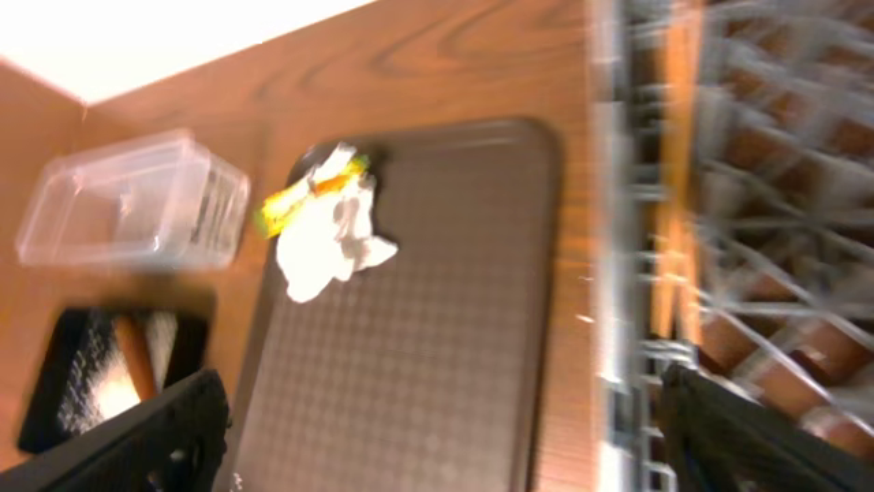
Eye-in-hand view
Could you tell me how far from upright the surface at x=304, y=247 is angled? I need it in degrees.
Approximately 78°
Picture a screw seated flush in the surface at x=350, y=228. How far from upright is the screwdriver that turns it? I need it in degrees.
Approximately 52°
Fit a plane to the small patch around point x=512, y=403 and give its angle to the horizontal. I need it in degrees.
Approximately 2°
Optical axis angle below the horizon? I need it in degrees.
Approximately 58°
